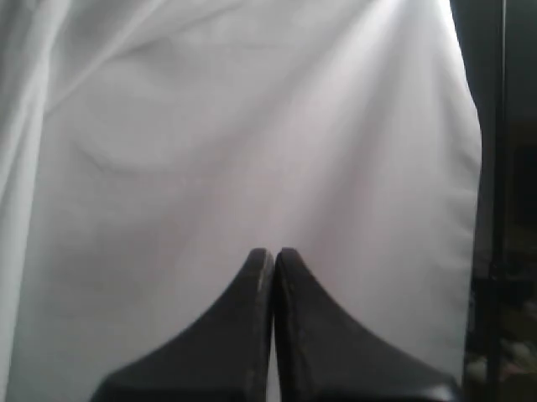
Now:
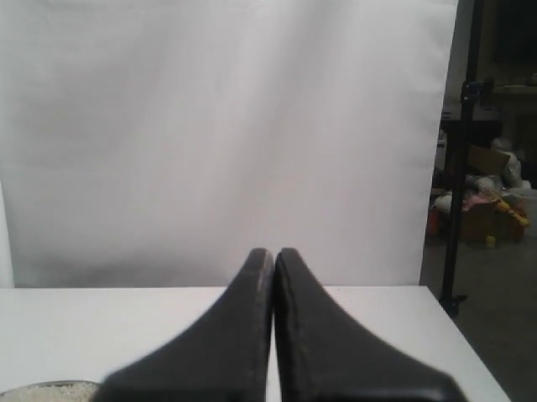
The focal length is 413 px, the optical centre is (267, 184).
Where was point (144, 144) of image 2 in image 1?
[166, 298]
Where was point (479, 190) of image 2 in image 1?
[514, 358]
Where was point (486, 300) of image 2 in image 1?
out of view
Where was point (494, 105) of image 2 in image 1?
[522, 266]
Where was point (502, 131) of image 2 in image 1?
[533, 293]
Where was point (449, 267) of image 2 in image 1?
out of view
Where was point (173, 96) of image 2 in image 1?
[201, 253]
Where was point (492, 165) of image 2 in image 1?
[527, 330]
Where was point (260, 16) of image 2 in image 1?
[291, 186]
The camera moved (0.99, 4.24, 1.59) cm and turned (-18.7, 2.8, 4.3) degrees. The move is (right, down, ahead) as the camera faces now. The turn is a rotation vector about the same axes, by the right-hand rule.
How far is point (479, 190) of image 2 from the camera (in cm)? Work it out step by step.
Same point in image 1: (514, 358)
Lens distortion: small
Without the rotation = (514, 358) rotated by (18.7, -2.8, -4.3) degrees = (478, 196)
Disparity in y = 196 - 190 = 6 px, too small to triangulate
Estimated depth ≈ 360.2 cm
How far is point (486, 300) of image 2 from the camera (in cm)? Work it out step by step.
Same point in image 1: out of view, so can't triangulate
Estimated depth ≈ 245.8 cm
